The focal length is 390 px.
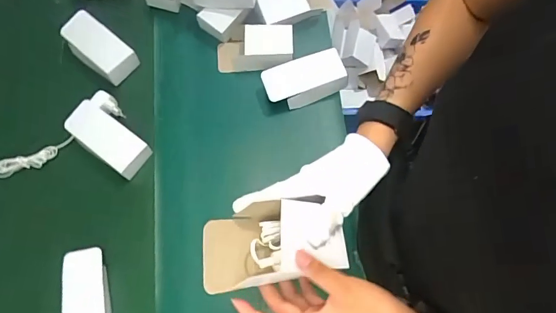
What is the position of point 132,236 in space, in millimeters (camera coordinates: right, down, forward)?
(-280, 153, 743)

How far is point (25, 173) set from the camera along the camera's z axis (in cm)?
68.9

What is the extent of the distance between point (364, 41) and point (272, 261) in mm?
863

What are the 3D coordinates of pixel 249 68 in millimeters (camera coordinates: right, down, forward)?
(-54, -165, 730)

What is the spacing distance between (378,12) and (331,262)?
3.092 ft

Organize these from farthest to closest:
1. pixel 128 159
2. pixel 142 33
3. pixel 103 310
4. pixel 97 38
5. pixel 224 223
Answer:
pixel 142 33, pixel 97 38, pixel 128 159, pixel 103 310, pixel 224 223

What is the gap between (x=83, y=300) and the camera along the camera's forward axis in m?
0.593

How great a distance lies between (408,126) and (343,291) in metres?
0.174

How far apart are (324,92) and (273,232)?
38.5 centimetres

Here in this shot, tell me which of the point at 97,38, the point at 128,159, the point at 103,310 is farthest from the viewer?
the point at 97,38

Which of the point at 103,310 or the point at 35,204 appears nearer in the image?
the point at 103,310

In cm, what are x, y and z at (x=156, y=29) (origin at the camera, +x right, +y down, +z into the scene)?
(-24.9, -26.2, 79.6)

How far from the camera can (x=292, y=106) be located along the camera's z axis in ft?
2.304

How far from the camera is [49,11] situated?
32.66 inches

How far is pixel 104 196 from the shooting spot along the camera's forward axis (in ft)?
2.391

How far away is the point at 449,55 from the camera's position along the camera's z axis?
403 millimetres

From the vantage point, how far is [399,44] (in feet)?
3.615

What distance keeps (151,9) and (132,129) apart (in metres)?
0.280

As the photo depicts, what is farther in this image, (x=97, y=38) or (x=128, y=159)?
(x=97, y=38)

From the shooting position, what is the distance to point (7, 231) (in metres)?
0.697

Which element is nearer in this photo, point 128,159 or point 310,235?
point 310,235

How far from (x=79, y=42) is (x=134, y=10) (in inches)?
5.54

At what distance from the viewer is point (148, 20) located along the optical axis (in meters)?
0.797
